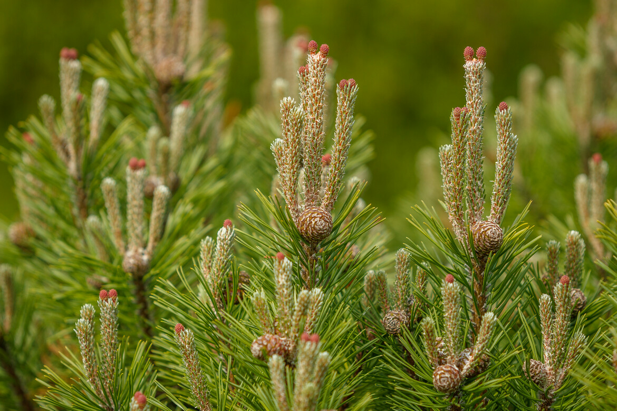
Question: how long the cluster of new shoots at (471,175) in real life
(in inches) Just the number.
Answer: 7.3

Question: how long the immature cone at (270,346) in real life
(in inches) Just the number.
Answer: 1.0

Question: Tell me how wide the cluster of new shoots at (471,175) is. (in inches) Just the number.
Answer: 1.8

Question: What's the distance from my viewpoint to the immature cone at (270,346)? (in inches) Just the number.
Answer: 18.6

